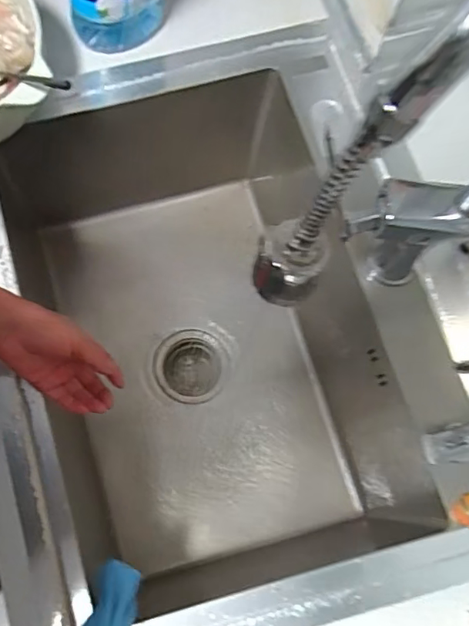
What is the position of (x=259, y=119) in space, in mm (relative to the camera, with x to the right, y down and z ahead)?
(23, -241, 738)

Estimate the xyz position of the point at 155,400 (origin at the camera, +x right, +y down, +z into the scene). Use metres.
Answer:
(-0.117, 0.131, 0.721)

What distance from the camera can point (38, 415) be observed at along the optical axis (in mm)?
497

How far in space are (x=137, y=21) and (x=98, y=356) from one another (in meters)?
0.391

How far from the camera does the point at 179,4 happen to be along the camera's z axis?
0.691m

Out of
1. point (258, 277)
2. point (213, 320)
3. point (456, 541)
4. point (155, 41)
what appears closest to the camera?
point (258, 277)

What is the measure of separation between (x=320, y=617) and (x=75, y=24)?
678 mm

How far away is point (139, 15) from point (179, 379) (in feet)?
1.517

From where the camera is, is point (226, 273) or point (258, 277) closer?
point (258, 277)

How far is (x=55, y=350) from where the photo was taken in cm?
47.6

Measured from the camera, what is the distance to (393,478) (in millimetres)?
617

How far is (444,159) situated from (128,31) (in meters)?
0.435

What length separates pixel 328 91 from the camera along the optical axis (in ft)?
2.203

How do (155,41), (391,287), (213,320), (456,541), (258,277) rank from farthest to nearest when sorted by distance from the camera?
1. (213,320)
2. (155,41)
3. (391,287)
4. (456,541)
5. (258,277)

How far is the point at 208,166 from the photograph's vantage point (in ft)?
2.635

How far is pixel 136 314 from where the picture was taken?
29.92 inches

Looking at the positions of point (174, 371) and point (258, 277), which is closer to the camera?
point (258, 277)

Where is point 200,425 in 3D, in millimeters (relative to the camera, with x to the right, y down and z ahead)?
(-52, 164, 715)

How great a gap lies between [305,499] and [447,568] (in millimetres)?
217

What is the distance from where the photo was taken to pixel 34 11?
0.574m

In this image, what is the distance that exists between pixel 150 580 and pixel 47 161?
0.554 metres

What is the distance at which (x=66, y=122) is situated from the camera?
25.07 inches
